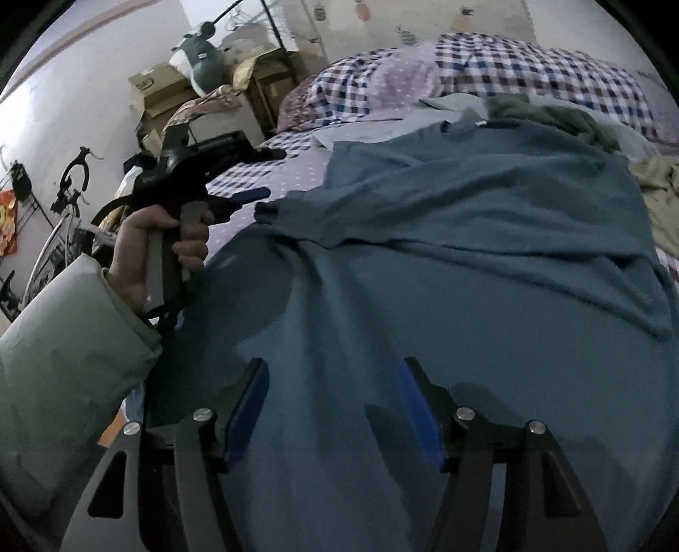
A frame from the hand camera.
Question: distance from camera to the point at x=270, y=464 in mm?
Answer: 133 millimetres

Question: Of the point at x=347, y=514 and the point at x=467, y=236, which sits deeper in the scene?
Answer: The point at x=467, y=236

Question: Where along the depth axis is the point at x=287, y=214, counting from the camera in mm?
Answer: 290 millimetres

